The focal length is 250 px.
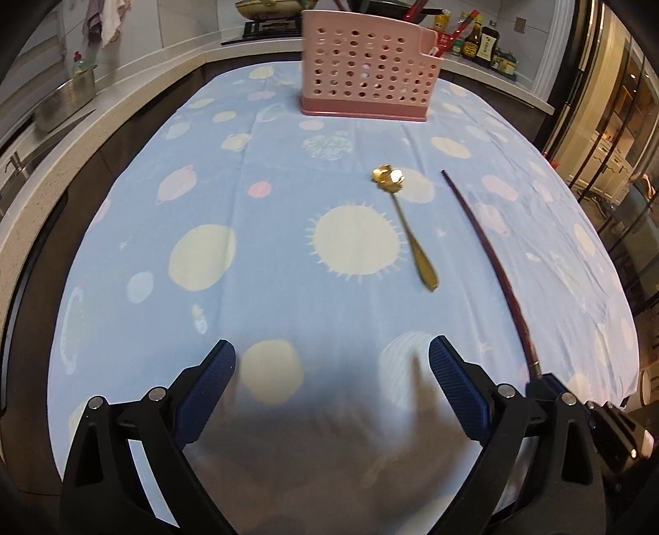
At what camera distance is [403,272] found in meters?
0.162

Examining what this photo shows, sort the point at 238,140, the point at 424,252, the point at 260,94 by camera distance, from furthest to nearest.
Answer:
the point at 260,94
the point at 238,140
the point at 424,252

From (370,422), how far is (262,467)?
6.0 centimetres

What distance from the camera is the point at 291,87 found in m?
0.346

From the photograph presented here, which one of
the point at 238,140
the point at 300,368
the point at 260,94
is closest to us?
the point at 300,368

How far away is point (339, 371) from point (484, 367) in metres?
0.092

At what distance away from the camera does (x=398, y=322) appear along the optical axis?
0.143 metres

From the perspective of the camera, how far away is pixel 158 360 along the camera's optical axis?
117mm

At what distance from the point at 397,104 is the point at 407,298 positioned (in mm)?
278

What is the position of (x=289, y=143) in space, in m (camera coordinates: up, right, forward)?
(0.128, -0.042, 0.238)

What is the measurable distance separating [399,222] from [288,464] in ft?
0.580

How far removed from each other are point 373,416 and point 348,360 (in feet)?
0.112

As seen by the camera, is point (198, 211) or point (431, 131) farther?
point (431, 131)

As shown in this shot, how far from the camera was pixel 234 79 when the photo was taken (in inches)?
15.29

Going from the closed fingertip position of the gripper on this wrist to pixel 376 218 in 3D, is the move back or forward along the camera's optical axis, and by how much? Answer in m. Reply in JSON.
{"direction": "forward", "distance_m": 0.057}

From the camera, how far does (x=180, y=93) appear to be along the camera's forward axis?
17.02 inches

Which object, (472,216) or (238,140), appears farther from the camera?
(238,140)

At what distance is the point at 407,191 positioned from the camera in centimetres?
20.9

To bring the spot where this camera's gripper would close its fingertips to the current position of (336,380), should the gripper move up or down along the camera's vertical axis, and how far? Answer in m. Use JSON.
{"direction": "down", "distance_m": 0.024}

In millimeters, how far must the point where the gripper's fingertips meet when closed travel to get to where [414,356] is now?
51

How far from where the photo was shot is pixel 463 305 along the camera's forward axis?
0.497 feet

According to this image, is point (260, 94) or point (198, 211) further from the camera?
point (260, 94)

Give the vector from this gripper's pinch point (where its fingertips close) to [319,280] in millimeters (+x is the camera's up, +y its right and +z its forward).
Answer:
(27, -6, 25)

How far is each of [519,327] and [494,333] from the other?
2.7 cm

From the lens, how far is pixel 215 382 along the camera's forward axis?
9.1cm

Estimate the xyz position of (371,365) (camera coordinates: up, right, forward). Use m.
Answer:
(-0.053, 0.022, 0.128)

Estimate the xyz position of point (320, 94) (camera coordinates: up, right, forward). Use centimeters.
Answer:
(21.7, -1.2, 26.4)
